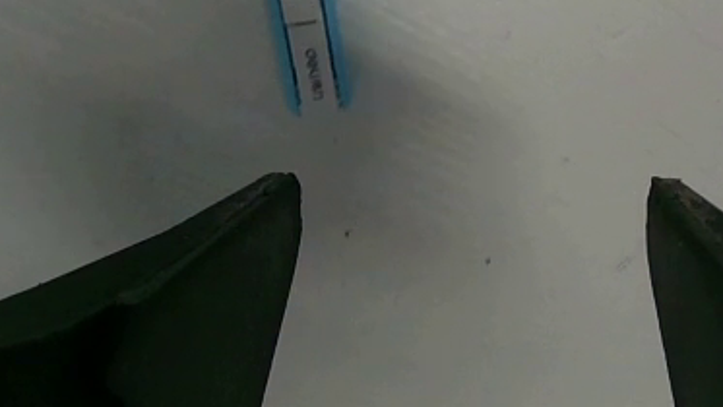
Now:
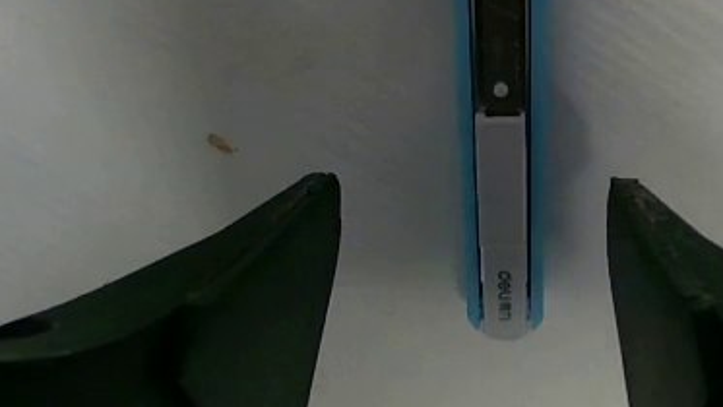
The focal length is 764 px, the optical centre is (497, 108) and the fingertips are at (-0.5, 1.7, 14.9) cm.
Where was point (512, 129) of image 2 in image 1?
out of view
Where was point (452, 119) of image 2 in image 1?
out of view
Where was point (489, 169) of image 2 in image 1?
out of view
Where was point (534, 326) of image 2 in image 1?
[345, 105]
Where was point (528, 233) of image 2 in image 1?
[322, 9]
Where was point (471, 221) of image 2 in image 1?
[276, 7]
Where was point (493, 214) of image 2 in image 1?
out of view
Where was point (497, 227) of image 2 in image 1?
[295, 6]
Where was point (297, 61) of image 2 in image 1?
out of view
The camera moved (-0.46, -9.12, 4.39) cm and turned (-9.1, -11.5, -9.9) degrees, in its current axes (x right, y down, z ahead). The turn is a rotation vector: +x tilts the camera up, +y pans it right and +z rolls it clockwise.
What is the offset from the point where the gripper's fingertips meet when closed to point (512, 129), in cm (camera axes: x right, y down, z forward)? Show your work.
Same point in image 1: out of view, so can't triangulate
Depth by eye ≈ 15.1 cm
Right of the camera = (x - centre x) * depth / focal length = (512 - 497) * 15.1 / 764 = 0.3 cm
Down from the camera = (y - centre y) * depth / focal length = (129 - 108) * 15.1 / 764 = 0.4 cm
Offset = (right, down, depth) - fingertips = (0.3, 0.4, 15.1) - (-0.5, 1.7, 14.9) = (0.8, -1.3, 0.2) cm
Between the fingers? maybe
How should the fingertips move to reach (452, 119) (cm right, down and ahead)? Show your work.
Same point in image 1: out of view, so can't triangulate
Depth by eye ≈ 16.1 cm
Right of the camera = (x - centre x) * depth / focal length = (452 - 497) * 16.1 / 764 = -0.9 cm
Down from the camera = (y - centre y) * depth / focal length = (119 - 108) * 16.1 / 764 = 0.2 cm
Offset = (right, down, depth) - fingertips = (-0.9, 0.2, 16.1) - (-0.5, 1.7, 14.9) = (-0.4, -1.5, 1.2) cm
Between the fingers? no
